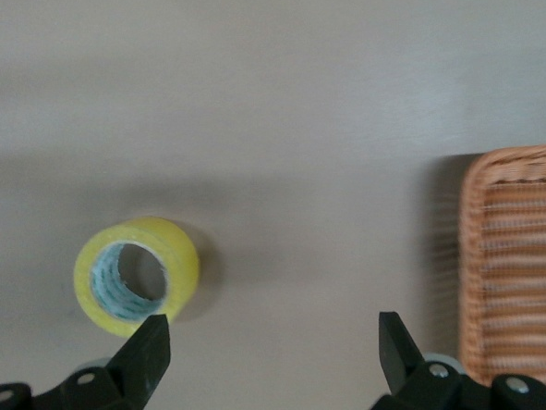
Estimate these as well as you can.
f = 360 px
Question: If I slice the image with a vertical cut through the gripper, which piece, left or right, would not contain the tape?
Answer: Right

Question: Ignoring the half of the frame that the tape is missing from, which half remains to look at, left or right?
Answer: Left

